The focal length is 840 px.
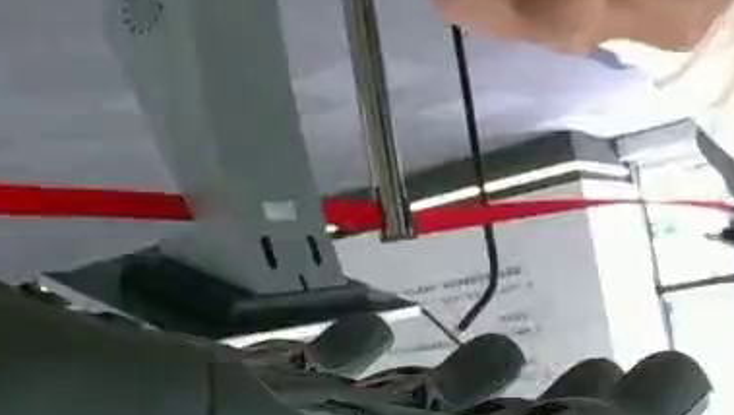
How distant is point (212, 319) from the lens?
1.10 meters

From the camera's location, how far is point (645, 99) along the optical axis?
4916 mm

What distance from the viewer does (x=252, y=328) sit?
1.10m

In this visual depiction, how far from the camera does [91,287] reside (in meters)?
1.17
